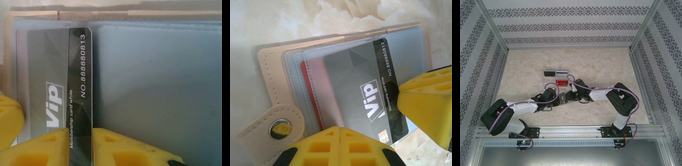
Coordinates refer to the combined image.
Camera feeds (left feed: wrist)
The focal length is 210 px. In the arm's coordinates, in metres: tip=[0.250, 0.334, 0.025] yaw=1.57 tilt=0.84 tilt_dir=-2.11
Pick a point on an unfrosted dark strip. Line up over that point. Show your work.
Unfrosted dark strip: at (80, 67)
Where the gripper would land: (82, 137)
Offset right in the picture: about -0.001 m
Offset up in the picture: about 0.031 m
Picture right, in the arm's axes = (cos(yaw), sin(yaw)) = (cos(1.57), sin(1.57)) = (0.001, 1.000)
Picture up, in the arm's axes = (-sin(yaw), cos(yaw)) = (-1.000, 0.001)
Move = offset right * picture right + offset up * picture up = -0.001 * (0.001, 1.000) + 0.031 * (-1.000, 0.001) = (-0.031, -0.001) m
Goal = tip + move = (0.250, 0.334) + (-0.031, -0.001) = (0.219, 0.333) m
Distance to move = sqrt((-0.031)^2 + (-0.001)^2) = 0.031 m
Lined up before the move (within 0.02 m)? 0.031 >= 0.02, so no
